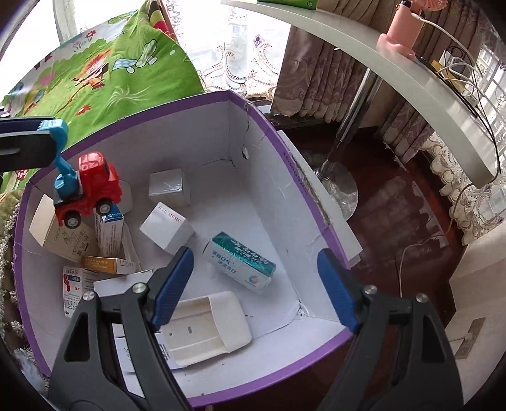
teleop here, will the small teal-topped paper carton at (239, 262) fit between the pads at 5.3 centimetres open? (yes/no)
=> Yes
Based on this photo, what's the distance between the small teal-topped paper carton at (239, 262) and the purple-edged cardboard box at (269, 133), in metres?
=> Approx. 0.122 metres
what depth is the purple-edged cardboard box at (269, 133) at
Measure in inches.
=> Approx. 6.4 inches
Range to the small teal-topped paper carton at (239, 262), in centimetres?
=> Approx. 17.7 centimetres
